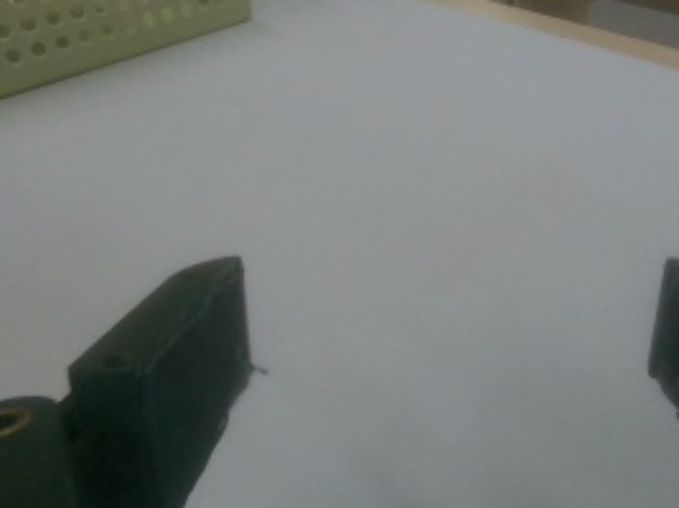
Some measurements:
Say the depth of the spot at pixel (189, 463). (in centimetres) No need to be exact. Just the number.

8

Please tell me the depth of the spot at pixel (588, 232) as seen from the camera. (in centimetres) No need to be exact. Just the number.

24

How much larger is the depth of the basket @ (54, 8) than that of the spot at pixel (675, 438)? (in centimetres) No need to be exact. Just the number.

20

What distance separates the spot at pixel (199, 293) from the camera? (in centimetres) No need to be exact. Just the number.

8

